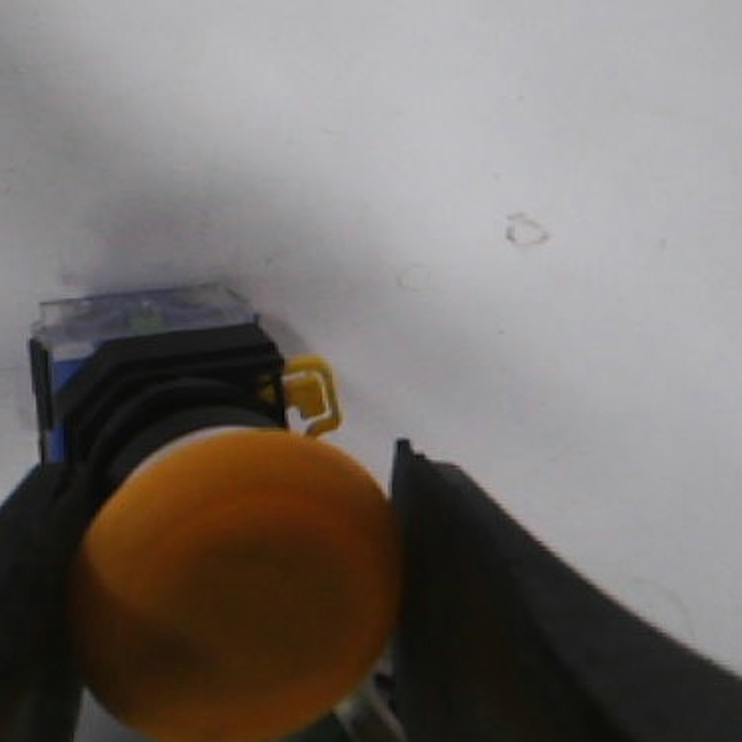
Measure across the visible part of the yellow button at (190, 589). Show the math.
Real span ≈ 3.7 cm
Endpoints: (70, 589), (398, 589)
Span in the image = 398 - 70 = 328 px
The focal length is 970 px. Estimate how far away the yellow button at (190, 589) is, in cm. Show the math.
Distance from the camera = focal length × real span / span in the image = 970 × 3.7 / 328 = 10.9 cm
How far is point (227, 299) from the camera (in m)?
0.173
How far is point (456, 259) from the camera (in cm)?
18.4
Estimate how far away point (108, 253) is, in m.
0.168
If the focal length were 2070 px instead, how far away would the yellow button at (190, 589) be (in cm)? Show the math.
Distance from the camera = focal length × real span / span in the image = 2070 × 3.7 / 328 = 23.4 cm
